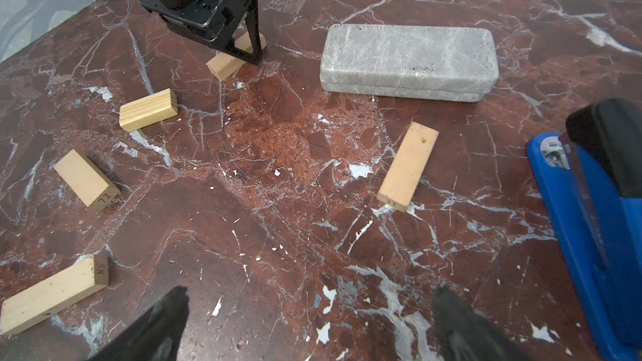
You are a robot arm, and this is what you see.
### If the picture were gradually cropped from its right side, which of the grooved pale block at (223, 64) or the pale wood block at (75, 283) would survive longer?
The pale wood block.

### Moving the grooved pale block at (223, 64) and the blue stapler only sideways so that one eclipses the other as seen from the camera, which gets eclipsed, the blue stapler or the grooved pale block at (223, 64)?
The grooved pale block.

### If depth keying removed only the more distant of the pale wood block at (75, 283) and the grooved pale block at (223, 64), would the grooved pale block at (223, 64) stay in the picture?
No.

### Rotate this picture by 180°. Which side is the blue stapler on relative to the pale wood block at (75, 283), left or right?
Left.

### If the robot clears objects from right to left in the image, which does it pick first, the grooved pale block at (223, 64) or the blue stapler?
The blue stapler.

